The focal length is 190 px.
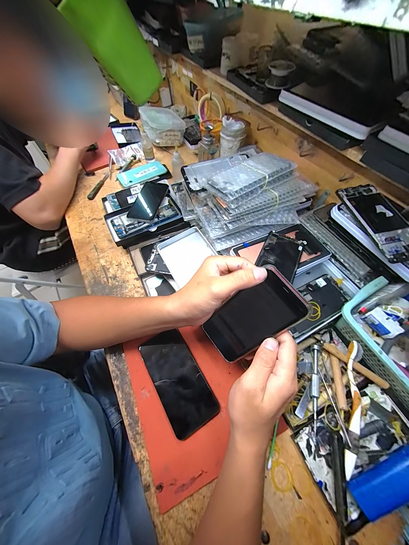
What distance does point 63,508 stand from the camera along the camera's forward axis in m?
0.191

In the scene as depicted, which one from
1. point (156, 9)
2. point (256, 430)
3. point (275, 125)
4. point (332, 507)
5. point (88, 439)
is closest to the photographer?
point (256, 430)

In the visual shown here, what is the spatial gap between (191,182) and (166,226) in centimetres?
12.5

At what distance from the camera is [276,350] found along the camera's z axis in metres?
0.231

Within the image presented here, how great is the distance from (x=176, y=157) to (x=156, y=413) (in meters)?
0.595

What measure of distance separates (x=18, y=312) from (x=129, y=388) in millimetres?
198

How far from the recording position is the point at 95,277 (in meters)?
0.414

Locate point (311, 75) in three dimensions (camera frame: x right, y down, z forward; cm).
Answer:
(20.9, -38.3, 36.0)

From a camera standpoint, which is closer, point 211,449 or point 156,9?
point 211,449

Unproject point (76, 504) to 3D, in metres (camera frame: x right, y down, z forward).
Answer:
(-0.140, 0.253, 0.202)

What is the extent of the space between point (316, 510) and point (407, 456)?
5.25 inches

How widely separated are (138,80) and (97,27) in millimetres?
77

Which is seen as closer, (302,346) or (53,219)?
(302,346)

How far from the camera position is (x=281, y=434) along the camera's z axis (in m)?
0.282

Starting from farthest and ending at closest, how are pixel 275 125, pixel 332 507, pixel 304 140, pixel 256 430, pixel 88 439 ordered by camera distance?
pixel 275 125 > pixel 304 140 > pixel 88 439 > pixel 332 507 > pixel 256 430

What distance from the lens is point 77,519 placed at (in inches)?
7.89

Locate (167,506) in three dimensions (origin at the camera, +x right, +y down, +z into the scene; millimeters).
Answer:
(-48, 303, 240)

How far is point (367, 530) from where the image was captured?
23.3 centimetres

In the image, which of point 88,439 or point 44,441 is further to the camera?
point 88,439

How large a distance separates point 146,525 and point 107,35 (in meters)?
0.699

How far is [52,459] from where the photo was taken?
23.8 cm

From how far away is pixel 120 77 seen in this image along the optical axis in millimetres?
272

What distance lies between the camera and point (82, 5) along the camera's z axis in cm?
17.9
